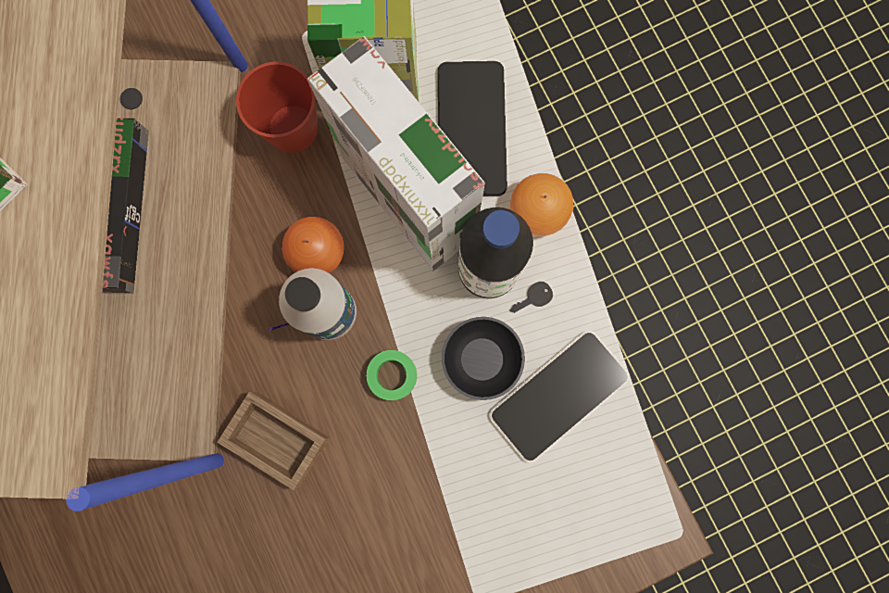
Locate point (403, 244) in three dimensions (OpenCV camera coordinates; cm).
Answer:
(-4.5, -5.8, 84.5)

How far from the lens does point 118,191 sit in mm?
803

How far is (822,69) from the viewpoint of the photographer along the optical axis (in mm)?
1499

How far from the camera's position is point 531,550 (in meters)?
0.802

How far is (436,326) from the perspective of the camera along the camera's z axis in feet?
2.733

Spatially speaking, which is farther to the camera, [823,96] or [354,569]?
[823,96]

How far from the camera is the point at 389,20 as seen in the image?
2.247 ft

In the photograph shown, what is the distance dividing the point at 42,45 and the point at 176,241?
0.309 metres

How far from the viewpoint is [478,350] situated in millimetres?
825

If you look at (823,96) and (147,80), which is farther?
(823,96)

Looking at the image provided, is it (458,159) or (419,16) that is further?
(419,16)

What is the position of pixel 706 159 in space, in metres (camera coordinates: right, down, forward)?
(0.503, -0.262, 1.477)

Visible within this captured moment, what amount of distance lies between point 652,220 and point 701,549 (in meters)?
0.788

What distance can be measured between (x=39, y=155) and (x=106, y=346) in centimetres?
32.9

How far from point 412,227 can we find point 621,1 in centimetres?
102.8

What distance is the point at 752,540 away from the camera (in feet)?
4.546

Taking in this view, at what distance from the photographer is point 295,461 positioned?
2.667ft
